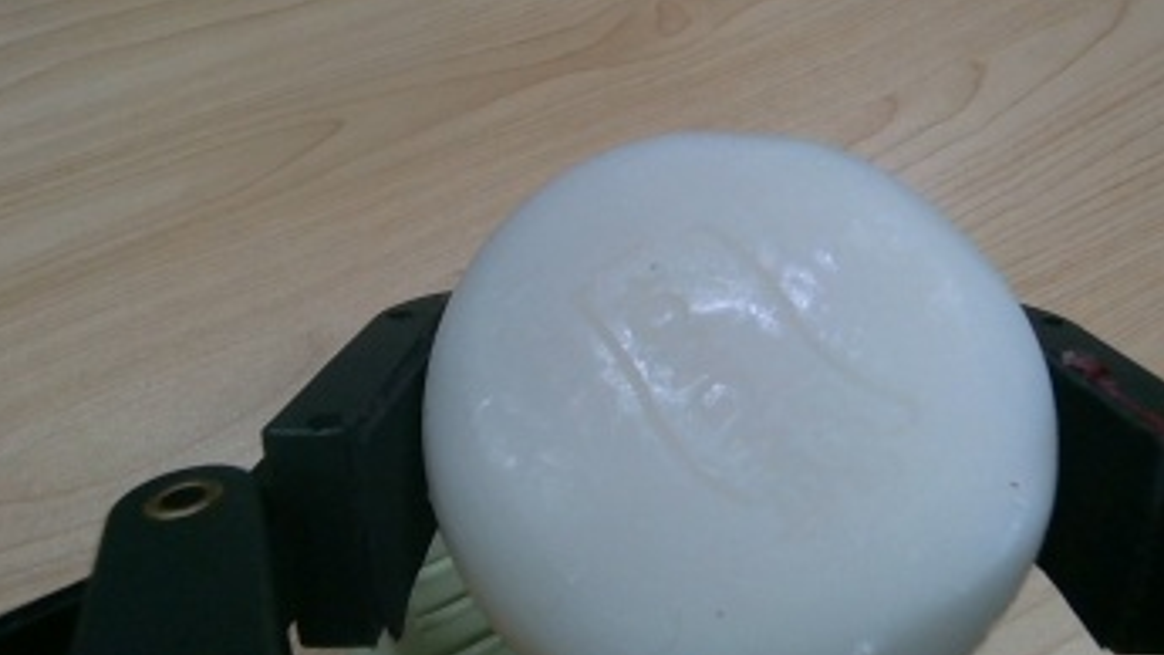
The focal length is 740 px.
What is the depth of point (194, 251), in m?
0.187
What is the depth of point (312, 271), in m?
0.187
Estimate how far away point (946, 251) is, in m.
0.075
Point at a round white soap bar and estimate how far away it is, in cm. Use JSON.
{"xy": [743, 447], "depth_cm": 6.7}
